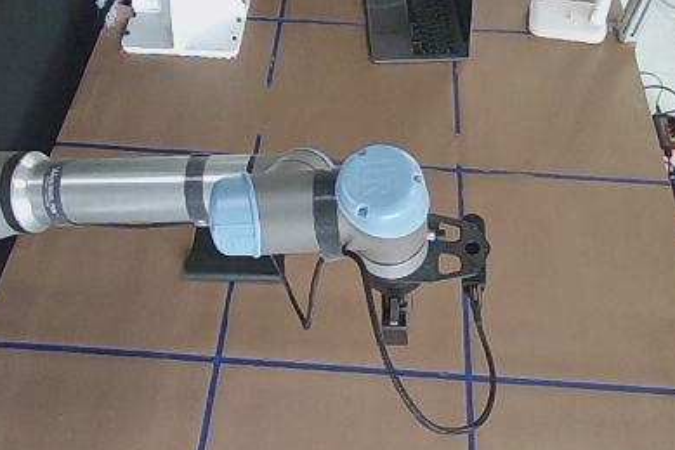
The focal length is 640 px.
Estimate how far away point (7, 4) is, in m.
1.207
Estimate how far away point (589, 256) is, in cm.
113.3
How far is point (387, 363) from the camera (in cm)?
101.9
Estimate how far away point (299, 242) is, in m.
0.564
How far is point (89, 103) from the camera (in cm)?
133.7
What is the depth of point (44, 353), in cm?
103.1
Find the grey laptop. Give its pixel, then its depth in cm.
(429, 14), 149.5 cm
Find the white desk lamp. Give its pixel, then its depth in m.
(549, 19), 1.454 m
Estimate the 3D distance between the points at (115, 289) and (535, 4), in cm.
110.7
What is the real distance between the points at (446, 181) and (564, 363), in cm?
38.6
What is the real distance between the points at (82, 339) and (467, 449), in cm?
63.1
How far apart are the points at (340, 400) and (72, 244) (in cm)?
55.5
